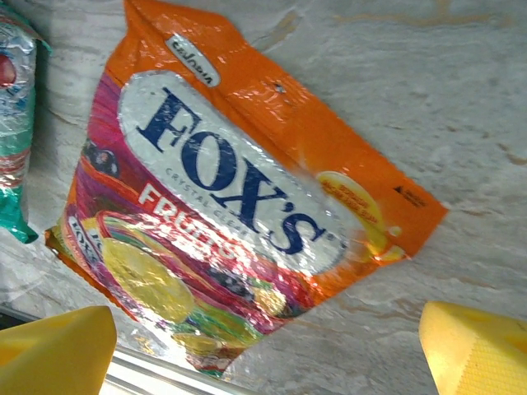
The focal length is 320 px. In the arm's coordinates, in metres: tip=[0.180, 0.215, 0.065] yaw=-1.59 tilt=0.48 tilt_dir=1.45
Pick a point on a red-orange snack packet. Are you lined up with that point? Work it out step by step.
Red-orange snack packet: at (227, 206)
Spot straight below the gripper: (306, 264)
Offset right in the image ≈ -0.027 m
Offset up in the image ≈ 0.022 m
Image right, in the arm's axes = (cos(yaw), sin(yaw)) = (cos(-1.59), sin(-1.59)) = (-0.019, -1.000)
Image up, in the arm's axes = (-sin(yaw), cos(yaw)) = (1.000, -0.019)
Move = offset right × image right + offset up × image up = -0.027 × (-0.019, -1.000) + 0.022 × (1.000, -0.019) = (0.023, 0.027) m
Goal = tip + move = (0.180, 0.215) + (0.023, 0.027) = (0.203, 0.242) m
Length of the move = √(0.023² + 0.027²) = 0.035 m
Lined up (within 0.02 m)? 0.035 ≥ 0.02, so no
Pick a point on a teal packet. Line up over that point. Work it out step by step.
Teal packet: at (19, 39)
Spot straight below the gripper: (306, 264)
Offset right in the image ≈ -0.138 m
Offset up in the image ≈ 0.082 m
Image right, in the arm's axes = (cos(yaw), sin(yaw)) = (cos(-1.59), sin(-1.59)) = (-0.019, -1.000)
Image up, in the arm's axes = (-sin(yaw), cos(yaw)) = (1.000, -0.019)
Move = offset right × image right + offset up × image up = -0.138 × (-0.019, -1.000) + 0.082 × (1.000, -0.019) = (0.085, 0.136) m
Goal = tip + move = (0.180, 0.215) + (0.085, 0.136) = (0.265, 0.351) m
Length of the move = √(0.085² + 0.136²) = 0.160 m
Already lined up (within 0.02 m)? 0.160 ≥ 0.02, so no
